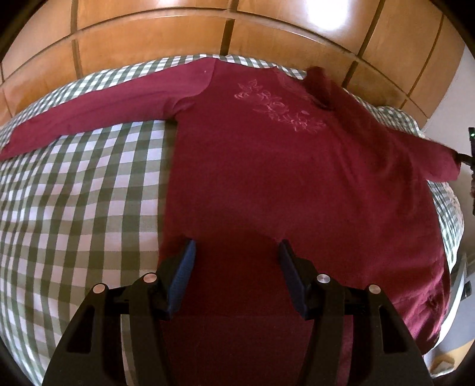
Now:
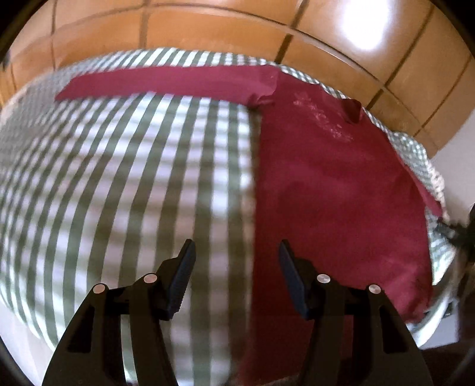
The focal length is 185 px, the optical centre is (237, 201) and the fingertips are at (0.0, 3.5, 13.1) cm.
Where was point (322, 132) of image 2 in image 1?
[277, 126]
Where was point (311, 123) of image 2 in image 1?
[257, 118]
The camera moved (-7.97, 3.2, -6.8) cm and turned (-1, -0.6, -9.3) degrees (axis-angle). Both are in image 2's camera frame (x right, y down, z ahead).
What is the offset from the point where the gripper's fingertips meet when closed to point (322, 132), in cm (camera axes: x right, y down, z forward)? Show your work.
In image 1: (277, 126)
Lens distortion: too large to triangulate
Depth: about 26.1 cm
Right of the camera: about 13.9 cm
Down from the camera: about -11.1 cm
From the fingertips = (right, down, depth) - fingertips = (13.9, -11.1, 26.1) - (0.0, 3.5, 13.1) = (13.9, -14.6, 13.0) cm
Would the fingertips close on that exact spot? no
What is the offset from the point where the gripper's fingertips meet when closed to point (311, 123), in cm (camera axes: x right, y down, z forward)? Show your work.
In image 1: (257, 118)
Lens distortion: too large to triangulate
Depth: about 26.5 cm
Right of the camera: about 12.2 cm
Down from the camera: about -12.7 cm
From the fingertips = (right, down, depth) - fingertips = (12.2, -12.7, 26.5) - (0.0, 3.5, 13.1) = (12.2, -16.2, 13.4) cm
Would the fingertips close on that exact spot? no
